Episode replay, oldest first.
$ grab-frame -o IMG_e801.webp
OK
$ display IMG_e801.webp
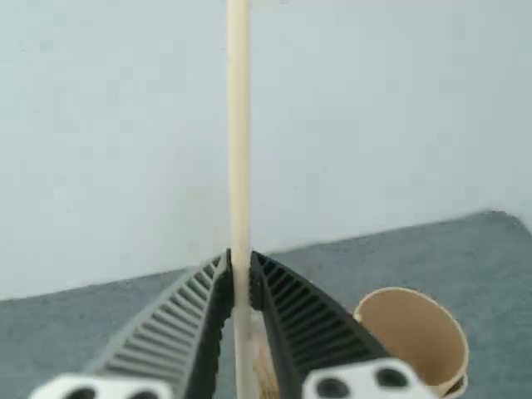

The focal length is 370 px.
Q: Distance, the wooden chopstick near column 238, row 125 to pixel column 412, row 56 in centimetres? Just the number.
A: 41.2
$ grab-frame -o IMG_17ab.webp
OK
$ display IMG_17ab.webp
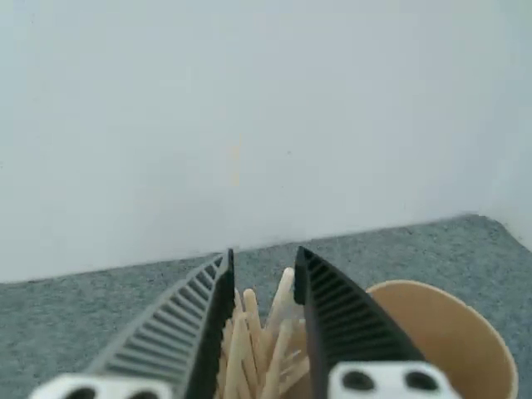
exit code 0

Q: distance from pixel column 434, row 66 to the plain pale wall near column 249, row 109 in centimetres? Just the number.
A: 22.8
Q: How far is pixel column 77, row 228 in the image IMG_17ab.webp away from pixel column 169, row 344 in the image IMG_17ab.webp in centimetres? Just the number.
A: 33.1
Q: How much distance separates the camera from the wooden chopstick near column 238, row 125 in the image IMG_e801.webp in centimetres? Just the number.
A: 9.9
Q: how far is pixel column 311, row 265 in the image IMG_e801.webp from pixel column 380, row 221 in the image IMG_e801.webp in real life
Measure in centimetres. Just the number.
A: 14.9
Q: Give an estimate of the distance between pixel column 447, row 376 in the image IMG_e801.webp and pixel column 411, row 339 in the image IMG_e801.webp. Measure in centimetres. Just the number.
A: 4.6
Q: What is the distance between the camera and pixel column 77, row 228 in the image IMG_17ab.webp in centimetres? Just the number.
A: 37.2
